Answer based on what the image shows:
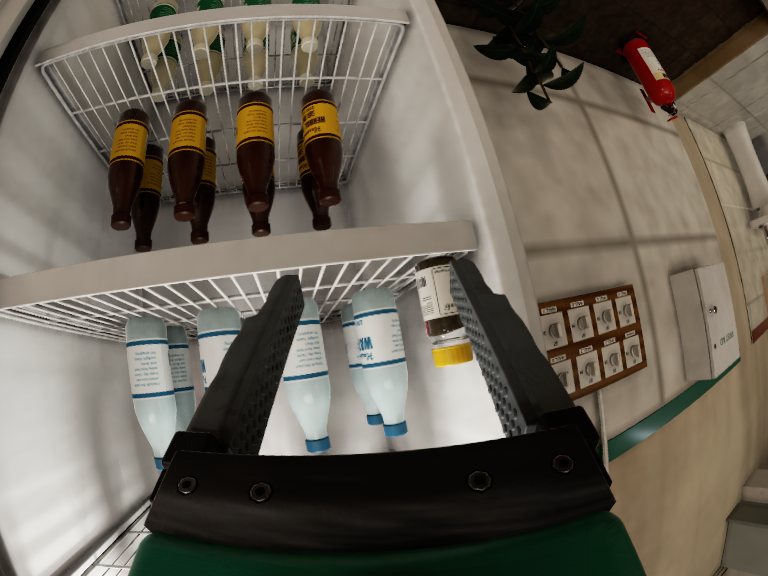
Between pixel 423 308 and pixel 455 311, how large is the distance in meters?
0.032

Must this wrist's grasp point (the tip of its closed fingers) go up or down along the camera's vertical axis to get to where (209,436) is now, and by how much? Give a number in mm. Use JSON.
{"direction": "down", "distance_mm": 37}

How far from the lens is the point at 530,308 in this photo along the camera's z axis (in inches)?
12.42

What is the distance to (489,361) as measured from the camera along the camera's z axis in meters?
0.106

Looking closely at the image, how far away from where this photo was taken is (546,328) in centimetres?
92.9

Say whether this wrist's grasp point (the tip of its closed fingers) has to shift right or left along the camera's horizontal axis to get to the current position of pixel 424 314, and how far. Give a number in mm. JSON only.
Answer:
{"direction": "right", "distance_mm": 43}

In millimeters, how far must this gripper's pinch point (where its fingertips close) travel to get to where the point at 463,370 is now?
262

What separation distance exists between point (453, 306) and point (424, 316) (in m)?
0.031

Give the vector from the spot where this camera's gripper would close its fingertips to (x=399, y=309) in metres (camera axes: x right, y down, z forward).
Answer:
(0.029, 0.037, 0.419)

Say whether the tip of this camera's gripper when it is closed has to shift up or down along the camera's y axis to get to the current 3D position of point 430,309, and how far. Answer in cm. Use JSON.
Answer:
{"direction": "down", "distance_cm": 2.2}

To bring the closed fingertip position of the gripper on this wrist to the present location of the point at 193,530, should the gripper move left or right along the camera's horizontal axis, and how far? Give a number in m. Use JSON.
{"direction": "left", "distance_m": 0.027}

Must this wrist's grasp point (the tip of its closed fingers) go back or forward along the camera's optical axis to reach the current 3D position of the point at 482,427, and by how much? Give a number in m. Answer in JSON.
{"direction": "forward", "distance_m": 0.193}

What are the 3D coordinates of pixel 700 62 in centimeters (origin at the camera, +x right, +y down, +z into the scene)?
(186.0, -132.5, 124.2)

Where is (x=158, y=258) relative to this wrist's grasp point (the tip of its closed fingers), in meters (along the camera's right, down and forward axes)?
(-0.181, -0.022, 0.089)

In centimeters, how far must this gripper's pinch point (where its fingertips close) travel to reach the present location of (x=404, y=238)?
15.4

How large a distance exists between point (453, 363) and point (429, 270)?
8.9cm

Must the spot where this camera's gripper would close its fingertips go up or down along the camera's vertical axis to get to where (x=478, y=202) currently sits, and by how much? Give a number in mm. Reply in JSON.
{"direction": "up", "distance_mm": 78}

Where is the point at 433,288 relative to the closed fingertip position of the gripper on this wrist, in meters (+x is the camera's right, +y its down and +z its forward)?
(0.050, 0.003, 0.165)

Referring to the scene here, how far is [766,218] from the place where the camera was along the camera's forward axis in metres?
1.516

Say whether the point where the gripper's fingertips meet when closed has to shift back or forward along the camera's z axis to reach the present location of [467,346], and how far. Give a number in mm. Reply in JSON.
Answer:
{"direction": "forward", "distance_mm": 161}
